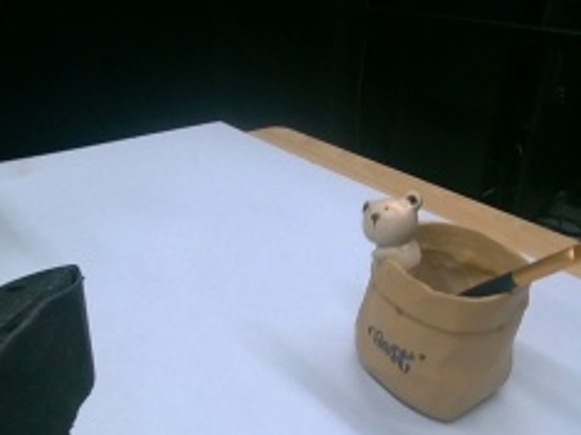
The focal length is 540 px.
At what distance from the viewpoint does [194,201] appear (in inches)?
20.27

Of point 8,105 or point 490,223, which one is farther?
point 8,105

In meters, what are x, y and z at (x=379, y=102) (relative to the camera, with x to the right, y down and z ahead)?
(0.266, -0.340, 1.615)

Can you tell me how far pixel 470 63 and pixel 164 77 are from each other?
84.8 cm

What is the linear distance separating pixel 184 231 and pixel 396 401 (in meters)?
0.25

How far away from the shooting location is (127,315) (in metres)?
0.35

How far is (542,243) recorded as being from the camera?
46.6 centimetres

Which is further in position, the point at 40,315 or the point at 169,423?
the point at 169,423

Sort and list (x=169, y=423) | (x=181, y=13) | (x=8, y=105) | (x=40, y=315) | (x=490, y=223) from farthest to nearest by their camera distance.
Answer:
(x=181, y=13), (x=8, y=105), (x=490, y=223), (x=169, y=423), (x=40, y=315)

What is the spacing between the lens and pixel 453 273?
30.0 cm

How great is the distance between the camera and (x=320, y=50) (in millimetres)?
1628

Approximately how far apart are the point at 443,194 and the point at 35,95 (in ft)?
3.07

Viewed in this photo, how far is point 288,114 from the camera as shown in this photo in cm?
168.6

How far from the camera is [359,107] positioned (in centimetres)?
166.7

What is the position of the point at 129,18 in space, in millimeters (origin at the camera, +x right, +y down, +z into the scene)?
(-364, -451, 1254)

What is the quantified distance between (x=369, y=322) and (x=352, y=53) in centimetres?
142.1

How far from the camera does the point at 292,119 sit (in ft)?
5.61

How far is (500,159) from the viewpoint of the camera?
1668 millimetres

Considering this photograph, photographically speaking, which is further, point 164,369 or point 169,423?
point 164,369

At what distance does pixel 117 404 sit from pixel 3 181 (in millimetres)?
358

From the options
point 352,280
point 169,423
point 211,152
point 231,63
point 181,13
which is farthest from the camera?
point 231,63

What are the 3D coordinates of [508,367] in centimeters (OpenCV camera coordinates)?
(11.3, 7.8, 27.3)
